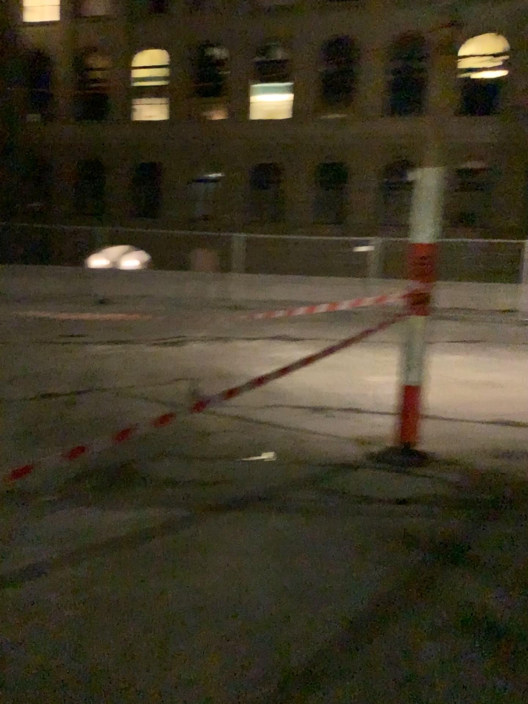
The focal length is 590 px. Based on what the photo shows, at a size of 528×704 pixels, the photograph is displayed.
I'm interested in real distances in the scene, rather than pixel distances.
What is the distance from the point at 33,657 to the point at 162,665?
0.45 m

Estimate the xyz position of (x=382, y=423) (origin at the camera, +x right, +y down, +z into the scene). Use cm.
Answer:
(98, 65, 481)

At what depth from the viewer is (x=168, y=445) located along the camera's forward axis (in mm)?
4211

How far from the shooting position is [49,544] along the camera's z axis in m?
2.80

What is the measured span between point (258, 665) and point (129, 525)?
4.03 ft

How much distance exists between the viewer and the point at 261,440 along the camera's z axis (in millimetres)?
4363

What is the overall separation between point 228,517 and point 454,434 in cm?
227

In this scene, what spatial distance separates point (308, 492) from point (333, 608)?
3.77 feet

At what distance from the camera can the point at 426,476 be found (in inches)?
147

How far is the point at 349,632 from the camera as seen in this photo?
216 centimetres

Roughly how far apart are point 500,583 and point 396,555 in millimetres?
456

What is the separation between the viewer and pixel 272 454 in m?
4.08

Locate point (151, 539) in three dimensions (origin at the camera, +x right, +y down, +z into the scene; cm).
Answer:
(-54, 95, 286)

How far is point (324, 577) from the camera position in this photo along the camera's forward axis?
8.28 feet

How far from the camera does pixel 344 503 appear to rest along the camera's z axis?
3299 mm

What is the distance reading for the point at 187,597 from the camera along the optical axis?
93.5 inches

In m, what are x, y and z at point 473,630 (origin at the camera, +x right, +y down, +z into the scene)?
(0.79, 1.07, 2.19)
